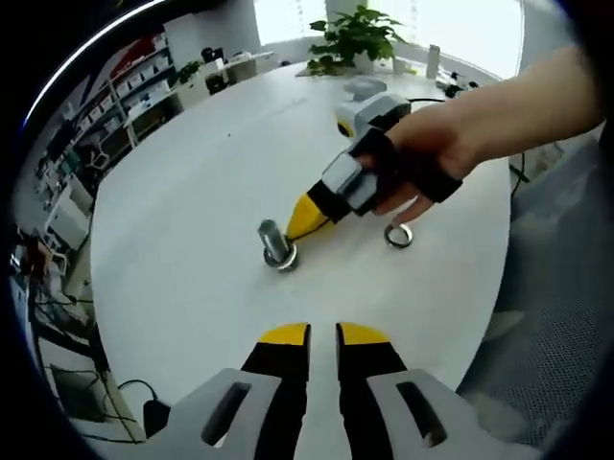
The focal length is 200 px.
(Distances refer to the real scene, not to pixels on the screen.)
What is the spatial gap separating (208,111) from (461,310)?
34.44 inches

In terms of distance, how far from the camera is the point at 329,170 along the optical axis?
0.168 metres

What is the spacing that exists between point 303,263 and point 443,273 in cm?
16.3

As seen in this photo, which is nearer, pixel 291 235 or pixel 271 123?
pixel 291 235

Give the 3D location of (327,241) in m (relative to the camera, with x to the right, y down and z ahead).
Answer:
(0.008, 0.010, 0.235)

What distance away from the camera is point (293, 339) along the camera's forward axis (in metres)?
0.087

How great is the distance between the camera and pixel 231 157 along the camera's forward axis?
351 mm

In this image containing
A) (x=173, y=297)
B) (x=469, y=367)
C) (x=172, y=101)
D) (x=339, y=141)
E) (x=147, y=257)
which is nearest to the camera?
(x=469, y=367)

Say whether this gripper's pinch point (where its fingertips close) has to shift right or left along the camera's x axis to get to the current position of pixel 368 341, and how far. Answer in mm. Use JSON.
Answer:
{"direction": "right", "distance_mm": 24}

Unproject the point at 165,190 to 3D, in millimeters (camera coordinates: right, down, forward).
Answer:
(-323, -90, 325)

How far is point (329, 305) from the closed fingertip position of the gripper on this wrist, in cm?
7.5

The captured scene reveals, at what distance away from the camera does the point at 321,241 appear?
23.6cm

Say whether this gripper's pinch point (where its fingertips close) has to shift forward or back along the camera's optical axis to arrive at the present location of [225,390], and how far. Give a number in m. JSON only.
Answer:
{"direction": "back", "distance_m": 0.078}

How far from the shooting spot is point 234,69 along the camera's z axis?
2341 mm

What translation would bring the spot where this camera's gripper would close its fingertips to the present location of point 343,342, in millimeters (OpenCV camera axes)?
(13, -2, -44)

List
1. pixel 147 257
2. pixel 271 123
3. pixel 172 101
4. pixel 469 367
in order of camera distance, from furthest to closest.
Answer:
pixel 172 101, pixel 271 123, pixel 147 257, pixel 469 367

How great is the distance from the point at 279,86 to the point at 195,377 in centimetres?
85.9

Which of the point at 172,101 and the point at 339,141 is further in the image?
the point at 172,101

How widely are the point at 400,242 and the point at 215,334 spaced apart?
0.236m

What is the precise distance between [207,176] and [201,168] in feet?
0.143

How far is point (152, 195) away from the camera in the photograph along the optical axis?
0.325 meters

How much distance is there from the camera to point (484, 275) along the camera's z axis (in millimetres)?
191

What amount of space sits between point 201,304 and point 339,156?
218 mm

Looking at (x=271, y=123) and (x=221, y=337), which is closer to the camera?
(x=221, y=337)

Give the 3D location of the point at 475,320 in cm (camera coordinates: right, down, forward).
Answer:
(17.6, 9.9, 16.5)

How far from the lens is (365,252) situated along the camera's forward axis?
224 millimetres

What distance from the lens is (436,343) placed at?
16.0 cm
